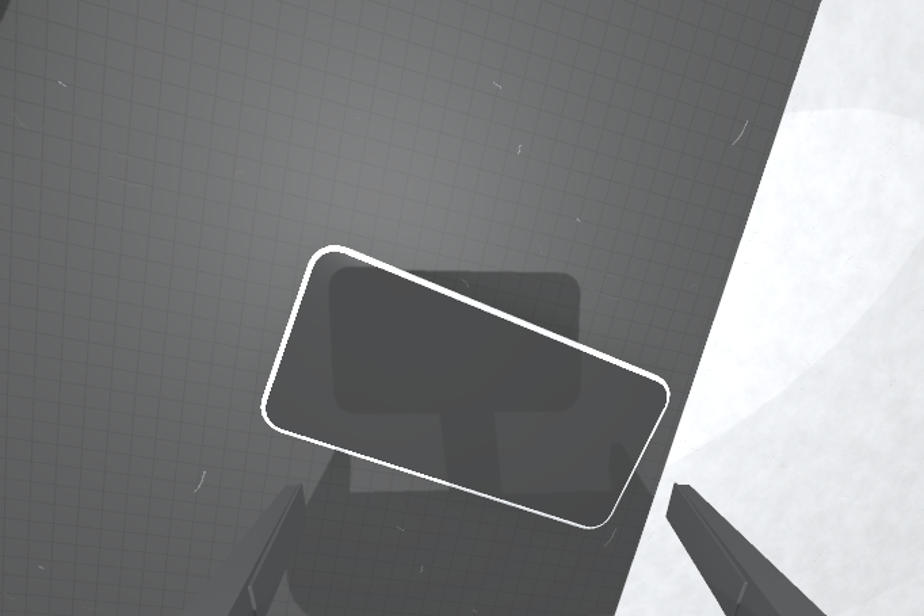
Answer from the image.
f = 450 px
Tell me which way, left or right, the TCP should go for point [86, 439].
Left.
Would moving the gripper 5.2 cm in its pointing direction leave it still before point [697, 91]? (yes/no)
Yes.
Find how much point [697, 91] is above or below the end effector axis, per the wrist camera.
10.5 cm up.
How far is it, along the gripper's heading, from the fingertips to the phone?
6.0 cm.
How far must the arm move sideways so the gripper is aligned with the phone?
0.7 cm left.
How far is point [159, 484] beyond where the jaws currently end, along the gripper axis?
5.1 cm.
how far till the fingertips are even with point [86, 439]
5.3 cm.
